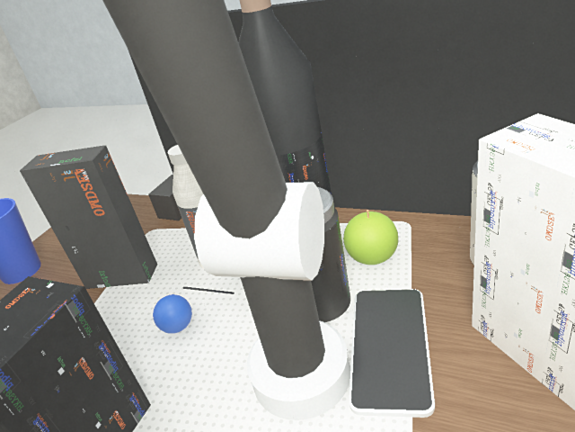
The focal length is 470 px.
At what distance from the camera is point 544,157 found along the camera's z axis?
0.316m

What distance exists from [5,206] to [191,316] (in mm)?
347

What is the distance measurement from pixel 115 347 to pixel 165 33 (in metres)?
0.290

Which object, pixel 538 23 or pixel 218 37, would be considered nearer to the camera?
pixel 218 37

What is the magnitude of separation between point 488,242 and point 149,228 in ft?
1.687

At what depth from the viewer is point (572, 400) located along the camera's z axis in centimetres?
37.4

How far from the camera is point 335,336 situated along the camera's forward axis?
441 mm

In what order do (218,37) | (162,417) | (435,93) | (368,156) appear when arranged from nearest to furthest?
(218,37) < (162,417) < (435,93) < (368,156)

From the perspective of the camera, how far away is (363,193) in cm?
92.9

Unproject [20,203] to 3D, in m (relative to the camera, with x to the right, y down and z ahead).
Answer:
(-1.384, -0.063, 2.442)

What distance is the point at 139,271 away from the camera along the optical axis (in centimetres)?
60.8

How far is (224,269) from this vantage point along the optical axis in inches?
13.54

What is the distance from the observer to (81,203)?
55.5cm

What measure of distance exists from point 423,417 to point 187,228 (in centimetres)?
34.4

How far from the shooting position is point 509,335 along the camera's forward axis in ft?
1.360

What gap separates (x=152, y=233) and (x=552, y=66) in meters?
0.637

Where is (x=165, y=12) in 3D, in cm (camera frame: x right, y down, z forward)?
(-5.5, -9.1, 21.1)

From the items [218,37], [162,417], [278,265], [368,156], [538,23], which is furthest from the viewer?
[368,156]

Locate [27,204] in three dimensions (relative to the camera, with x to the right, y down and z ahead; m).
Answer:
(-1.333, -0.058, 2.417)

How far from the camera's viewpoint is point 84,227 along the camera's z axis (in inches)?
22.59

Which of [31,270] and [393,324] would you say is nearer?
[393,324]

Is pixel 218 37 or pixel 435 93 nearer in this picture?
pixel 218 37

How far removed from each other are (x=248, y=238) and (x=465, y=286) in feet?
0.967
